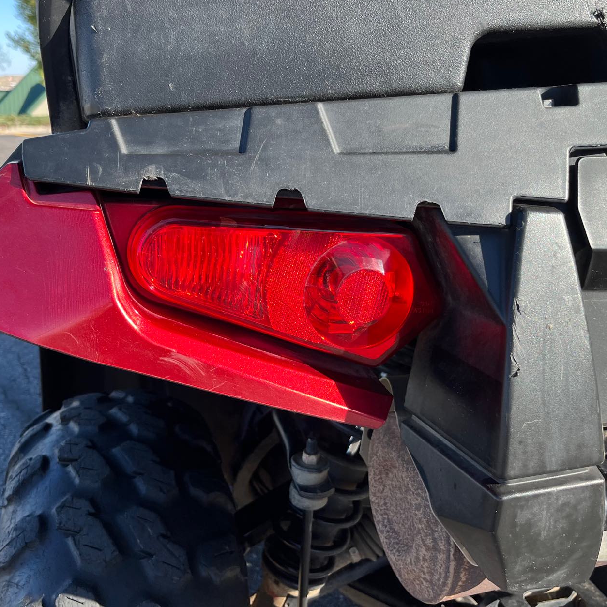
Question: Need depth of the tail light lens at 287,277 from the camera. I need it in centimeters. Round it. Tell me briefly.
Answer: Looks like 73 cm.

Question: Compute the real length of the tail light lens at 287,277. I need it in centimeters. Round it. Tell me briefly.
Answer: close to 25 cm

Question: Tell me how far into the scene the red painted fender at 103,315 sits, measured from the camera. I need it in centimeters. Round it. Tell me briefly.
Answer: Approximately 73 cm.

